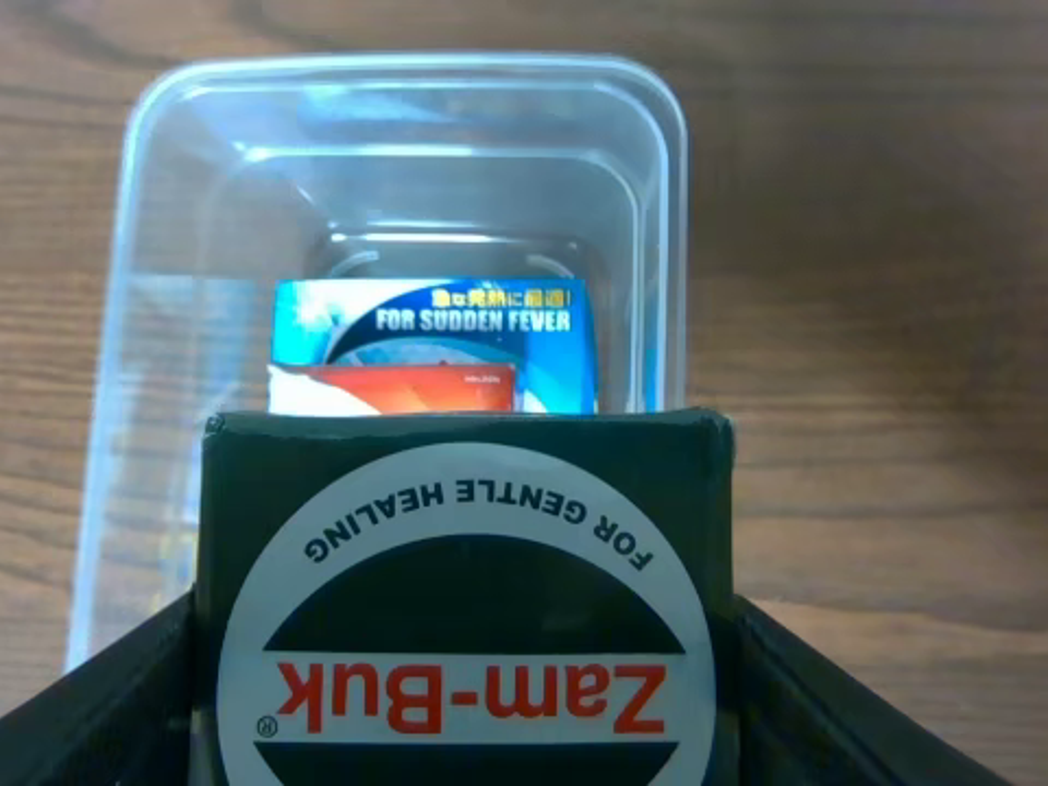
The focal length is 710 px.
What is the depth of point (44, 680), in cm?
26.3
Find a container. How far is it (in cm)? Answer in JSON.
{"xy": [343, 164], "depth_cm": 20.0}
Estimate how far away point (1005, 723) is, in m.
0.221
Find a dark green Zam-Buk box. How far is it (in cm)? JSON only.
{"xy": [463, 588], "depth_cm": 7.9}
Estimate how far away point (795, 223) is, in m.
0.245
